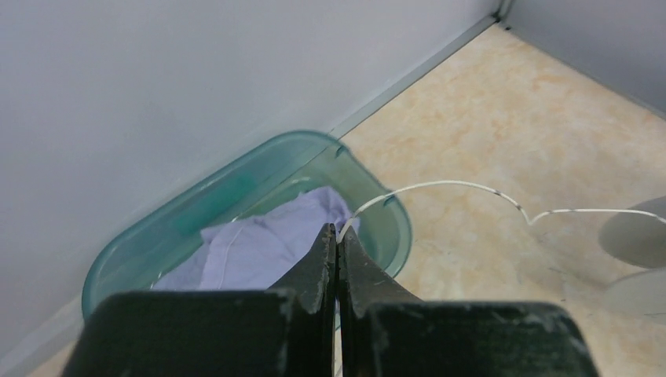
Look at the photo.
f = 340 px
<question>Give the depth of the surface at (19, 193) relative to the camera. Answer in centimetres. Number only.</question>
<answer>30.7</answer>
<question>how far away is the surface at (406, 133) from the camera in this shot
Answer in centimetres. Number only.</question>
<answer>58.2</answer>
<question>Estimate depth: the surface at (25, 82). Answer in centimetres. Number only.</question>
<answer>25.6</answer>
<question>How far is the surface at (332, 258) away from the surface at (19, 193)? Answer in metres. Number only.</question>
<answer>0.353</answer>
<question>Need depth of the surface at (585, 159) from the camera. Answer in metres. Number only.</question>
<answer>0.551</answer>
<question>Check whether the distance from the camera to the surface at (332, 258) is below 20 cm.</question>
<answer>yes</answer>
